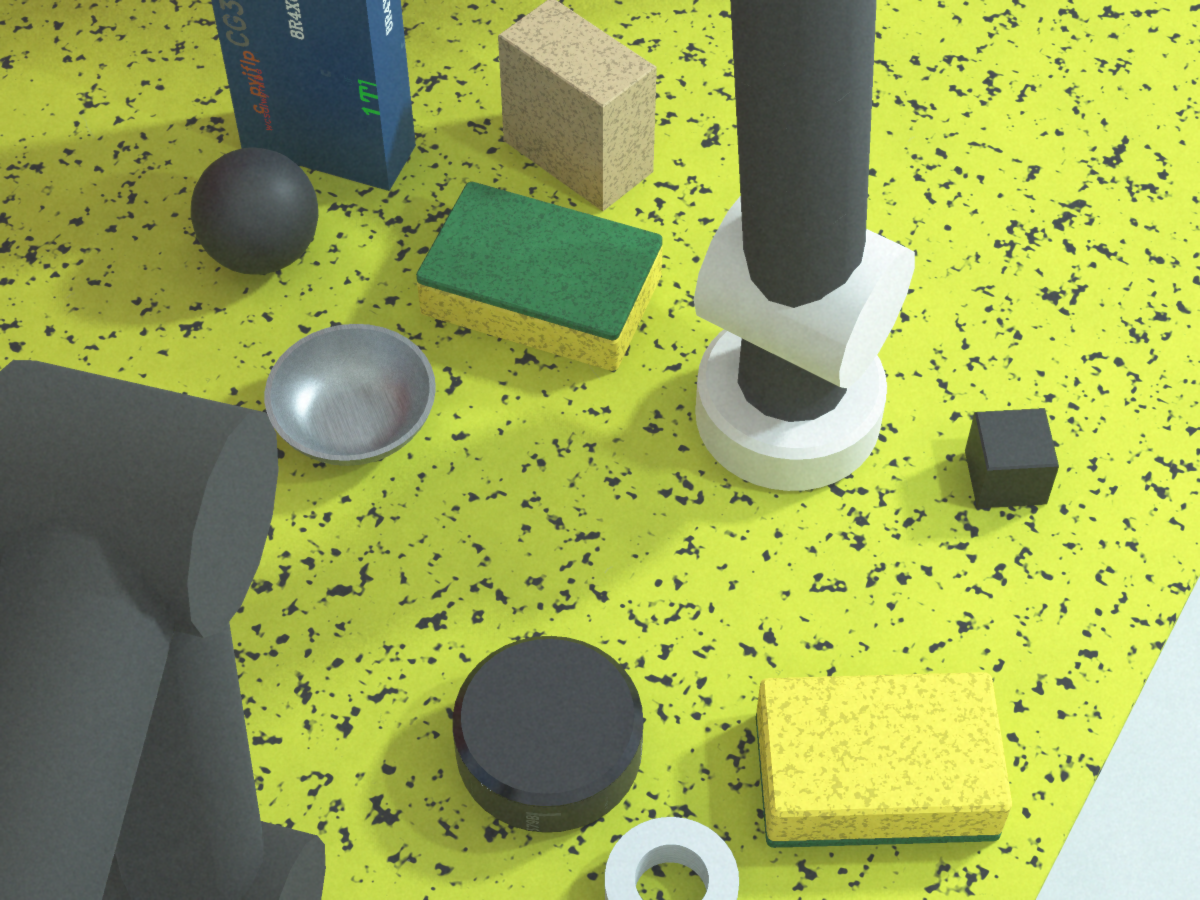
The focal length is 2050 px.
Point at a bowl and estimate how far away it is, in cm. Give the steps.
Position in the image: (350, 394)
Opposite edges: (265, 395), (434, 395)
Size in the image = 434 - 265 = 169 px
Real size ≈ 8.4 cm
Depth = focal length * real size / size in the image = 2050 * 8.4 / 169 = 101.9 cm
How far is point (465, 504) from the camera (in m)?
1.017
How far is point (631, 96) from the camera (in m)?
1.077
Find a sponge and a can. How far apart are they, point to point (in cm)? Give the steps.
Sponge: pixel (540, 275), depth ≈ 106.0 cm
Can: pixel (548, 733), depth ≈ 90.5 cm
Gap in the image plane ≈ 21.5 cm
Depth gap = 106.0 - 90.5 = 15.5 cm
Distance = sqrt(gap in the image plane^2 + depth gap^2) = sqrt(21.5^2 + 15.5^2) = 26.5 cm
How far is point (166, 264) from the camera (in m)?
1.107
